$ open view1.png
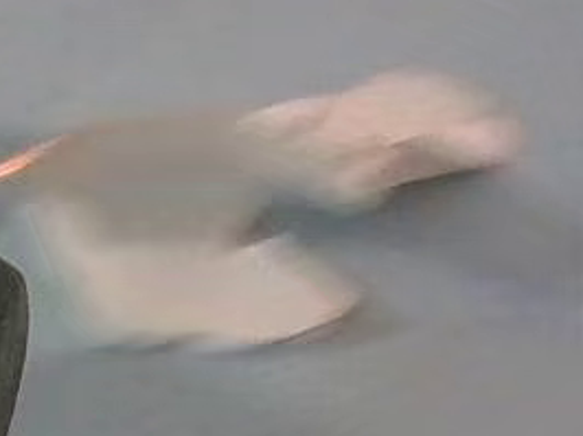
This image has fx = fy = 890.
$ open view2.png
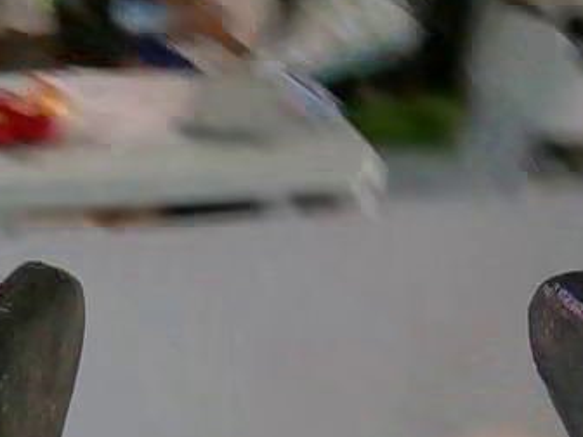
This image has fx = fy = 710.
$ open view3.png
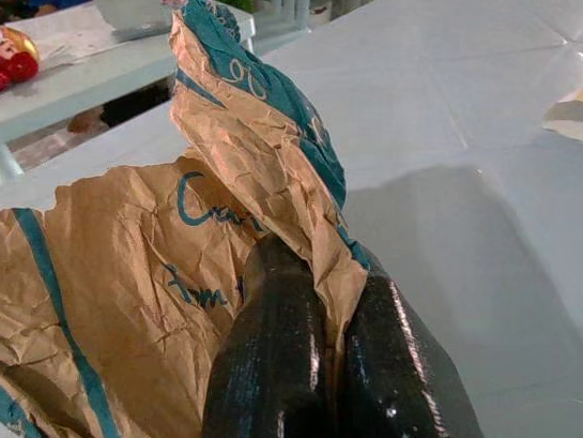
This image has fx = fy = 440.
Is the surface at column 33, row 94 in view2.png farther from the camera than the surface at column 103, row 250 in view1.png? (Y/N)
Y
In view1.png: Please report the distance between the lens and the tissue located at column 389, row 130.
29.4 cm
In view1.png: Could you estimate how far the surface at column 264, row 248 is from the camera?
25.5 cm
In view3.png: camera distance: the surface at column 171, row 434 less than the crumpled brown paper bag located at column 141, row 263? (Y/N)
Y
